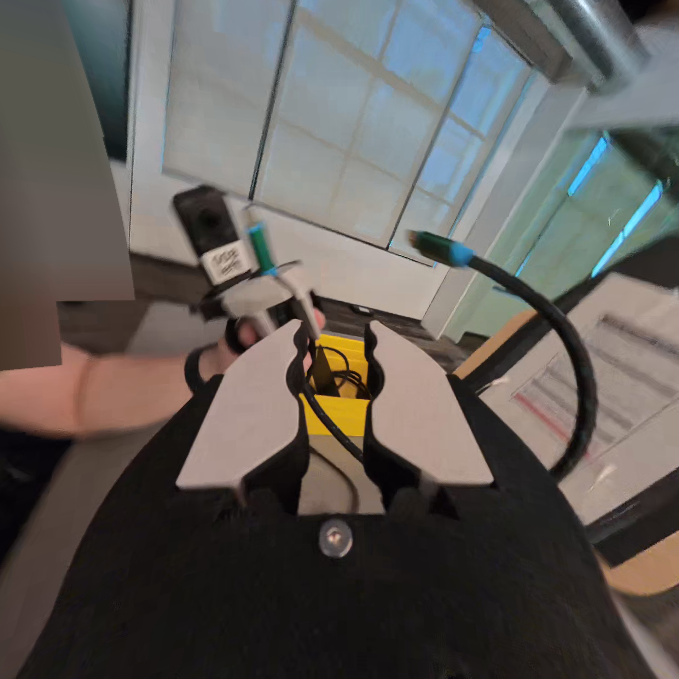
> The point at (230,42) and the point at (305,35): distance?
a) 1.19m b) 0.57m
b
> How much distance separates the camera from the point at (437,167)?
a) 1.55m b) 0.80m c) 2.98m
c
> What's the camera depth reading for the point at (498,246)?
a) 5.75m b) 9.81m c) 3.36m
c
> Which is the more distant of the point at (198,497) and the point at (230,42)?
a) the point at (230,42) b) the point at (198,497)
a
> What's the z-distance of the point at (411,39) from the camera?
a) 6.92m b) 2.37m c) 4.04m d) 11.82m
b
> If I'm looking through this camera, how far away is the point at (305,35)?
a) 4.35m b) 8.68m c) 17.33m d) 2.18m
d
